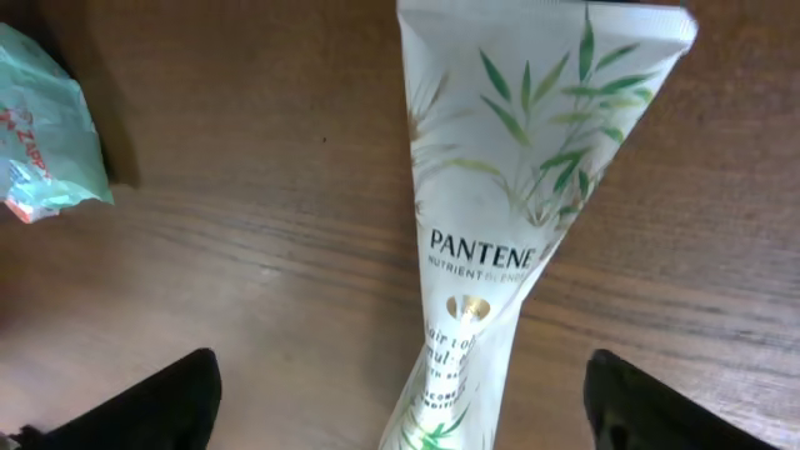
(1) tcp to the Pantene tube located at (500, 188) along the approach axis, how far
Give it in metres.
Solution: 0.029 metres
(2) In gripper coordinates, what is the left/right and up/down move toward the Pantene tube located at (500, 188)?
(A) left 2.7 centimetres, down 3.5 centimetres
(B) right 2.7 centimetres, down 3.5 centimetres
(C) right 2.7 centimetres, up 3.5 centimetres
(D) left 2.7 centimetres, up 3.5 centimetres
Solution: C
